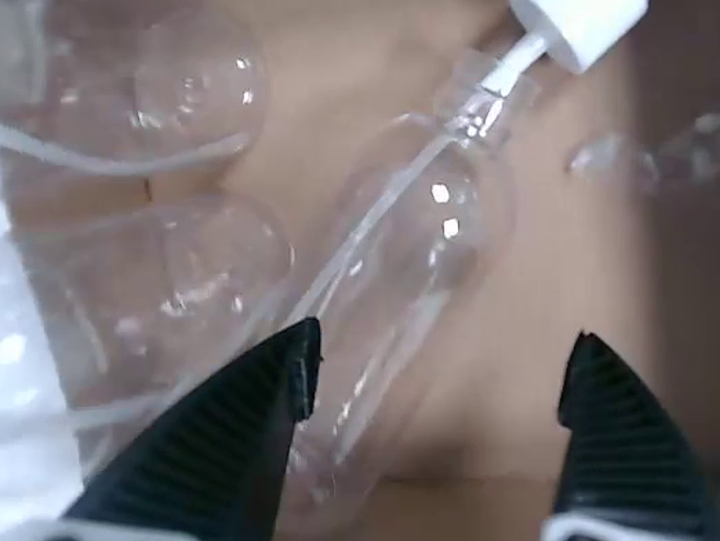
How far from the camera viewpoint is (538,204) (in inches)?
6.20

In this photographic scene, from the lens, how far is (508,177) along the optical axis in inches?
6.27

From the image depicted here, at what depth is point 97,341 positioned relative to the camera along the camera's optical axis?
0.637 ft

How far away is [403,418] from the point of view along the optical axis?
17.9cm

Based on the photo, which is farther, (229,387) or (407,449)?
(407,449)

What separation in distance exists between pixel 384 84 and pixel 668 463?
4.40 inches

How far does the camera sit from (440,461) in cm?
17.9

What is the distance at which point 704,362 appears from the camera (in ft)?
0.520

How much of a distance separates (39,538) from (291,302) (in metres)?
0.109

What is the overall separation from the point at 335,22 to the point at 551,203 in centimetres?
7.2

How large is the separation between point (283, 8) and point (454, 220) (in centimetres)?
7.1

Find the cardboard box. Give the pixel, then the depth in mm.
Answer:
(574,290), 160 mm

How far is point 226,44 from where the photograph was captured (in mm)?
169

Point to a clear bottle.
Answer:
(408,235)

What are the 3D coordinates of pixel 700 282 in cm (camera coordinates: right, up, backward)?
(8.5, -0.3, -15.5)

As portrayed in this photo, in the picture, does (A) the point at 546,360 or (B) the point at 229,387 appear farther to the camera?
(A) the point at 546,360

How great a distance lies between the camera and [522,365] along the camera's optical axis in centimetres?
16.8

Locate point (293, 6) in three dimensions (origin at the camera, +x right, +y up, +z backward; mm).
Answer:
(-17, 68, -162)
